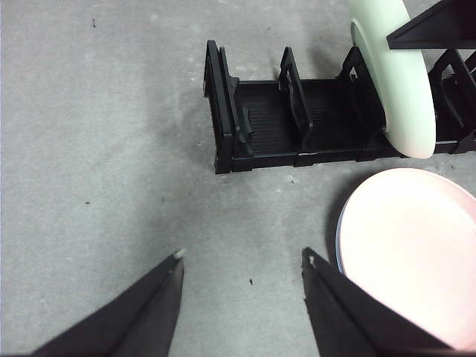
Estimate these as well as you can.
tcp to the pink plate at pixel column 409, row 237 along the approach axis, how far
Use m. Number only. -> 0.222
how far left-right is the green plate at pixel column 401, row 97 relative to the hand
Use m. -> right 0.130
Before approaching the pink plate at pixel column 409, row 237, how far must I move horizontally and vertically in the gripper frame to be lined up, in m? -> right 0.181, then down 0.120
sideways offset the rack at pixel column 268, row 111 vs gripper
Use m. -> right 0.029
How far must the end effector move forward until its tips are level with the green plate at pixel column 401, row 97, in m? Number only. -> 0.182
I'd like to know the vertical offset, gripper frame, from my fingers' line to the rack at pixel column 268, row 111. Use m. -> up 0.003
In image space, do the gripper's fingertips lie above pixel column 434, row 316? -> yes
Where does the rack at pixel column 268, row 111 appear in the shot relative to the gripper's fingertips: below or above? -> above
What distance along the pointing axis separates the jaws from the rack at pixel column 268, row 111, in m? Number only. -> 0.312
